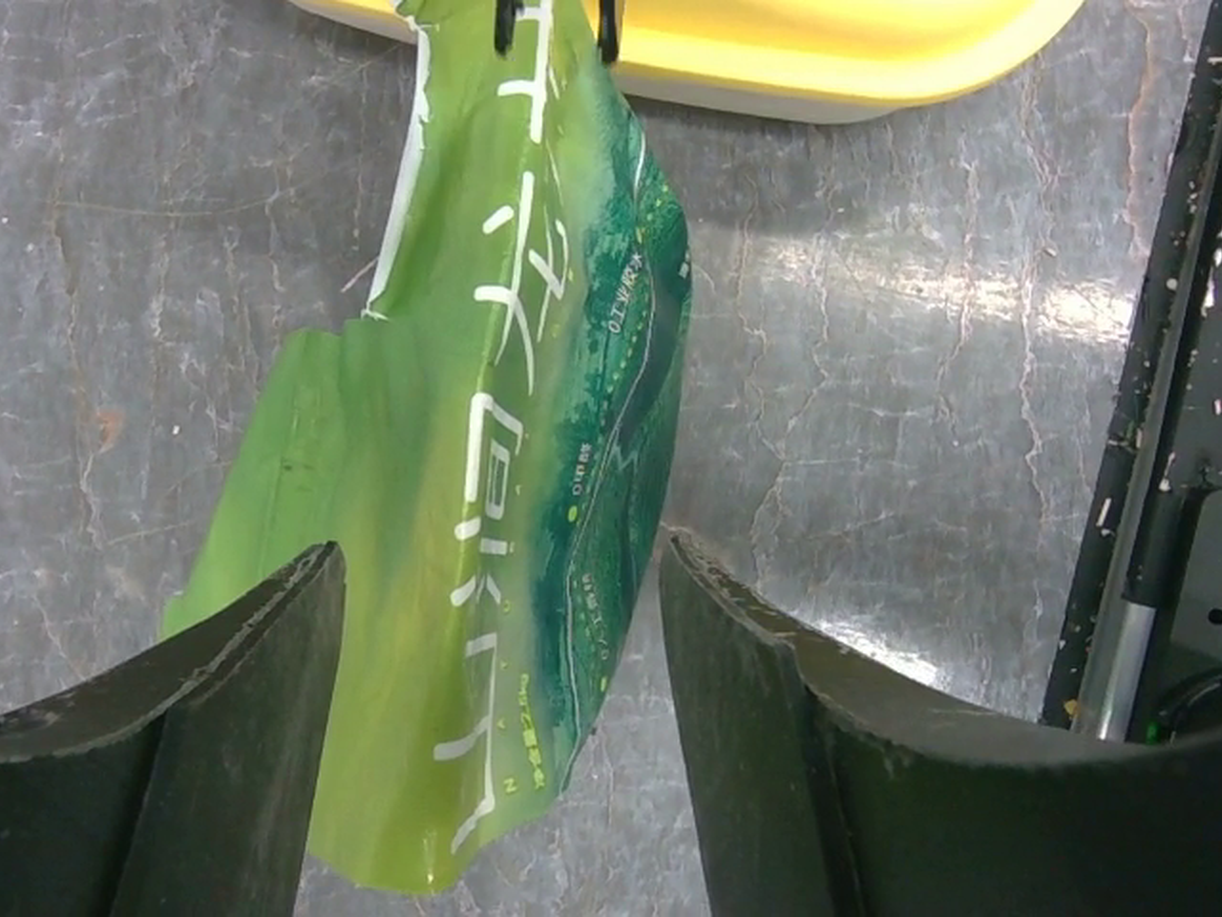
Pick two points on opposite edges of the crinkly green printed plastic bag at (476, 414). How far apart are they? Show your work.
Real size ~ 21.1 cm
Edge pixels: (311, 850), (606, 75)
Size in pixels = sqrt((606 - 311)**2 + (850 - 75)**2) = 829 px
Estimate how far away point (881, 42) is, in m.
0.263
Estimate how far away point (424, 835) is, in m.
0.155
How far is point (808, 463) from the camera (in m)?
0.352
